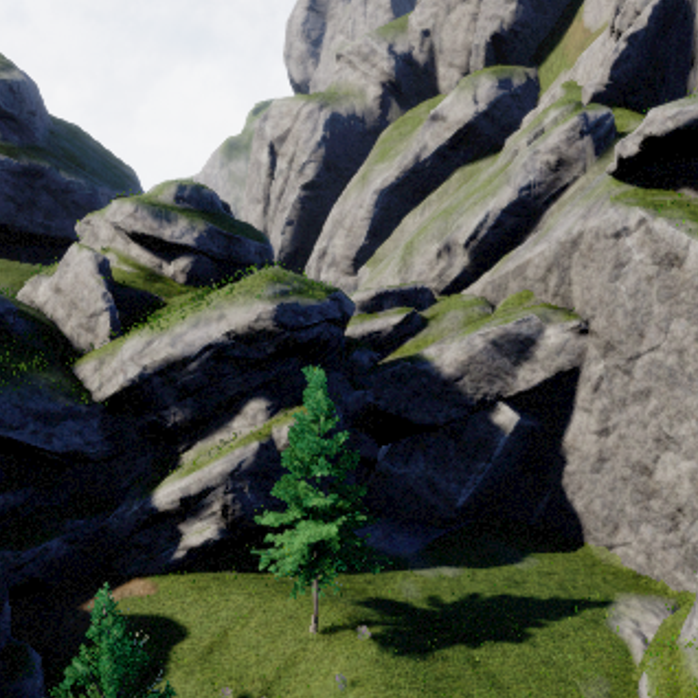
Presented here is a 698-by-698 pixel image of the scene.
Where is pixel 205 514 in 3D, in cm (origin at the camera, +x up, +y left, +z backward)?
(-752, 612, -3248)

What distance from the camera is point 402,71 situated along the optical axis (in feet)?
242

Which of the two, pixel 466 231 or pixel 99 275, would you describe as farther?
pixel 466 231

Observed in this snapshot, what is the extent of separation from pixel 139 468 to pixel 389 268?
21.6 m

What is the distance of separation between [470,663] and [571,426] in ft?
52.2

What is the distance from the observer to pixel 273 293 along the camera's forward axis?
104 feet

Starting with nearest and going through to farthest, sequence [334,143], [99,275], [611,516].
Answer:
1. [611,516]
2. [99,275]
3. [334,143]

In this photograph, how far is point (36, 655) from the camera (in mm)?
27397

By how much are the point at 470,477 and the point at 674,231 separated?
16190 mm

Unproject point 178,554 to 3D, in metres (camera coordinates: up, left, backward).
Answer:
(-9.32, 7.32, -32.66)

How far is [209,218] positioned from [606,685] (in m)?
31.9

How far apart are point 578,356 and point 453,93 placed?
38.1 meters

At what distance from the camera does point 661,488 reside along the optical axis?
3162 cm

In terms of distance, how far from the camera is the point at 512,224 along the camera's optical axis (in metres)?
47.5

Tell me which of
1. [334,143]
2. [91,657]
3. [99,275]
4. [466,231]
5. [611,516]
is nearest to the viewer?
[91,657]

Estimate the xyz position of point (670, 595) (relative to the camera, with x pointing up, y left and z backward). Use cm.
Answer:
(-1179, -1537, -3041)

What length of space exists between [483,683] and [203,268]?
26509mm

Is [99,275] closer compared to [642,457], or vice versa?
[642,457]

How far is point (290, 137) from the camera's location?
72159mm

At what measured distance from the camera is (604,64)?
174 ft

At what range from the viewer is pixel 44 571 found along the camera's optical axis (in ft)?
107

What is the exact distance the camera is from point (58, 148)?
62.0 meters

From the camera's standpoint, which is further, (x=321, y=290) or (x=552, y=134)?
(x=552, y=134)
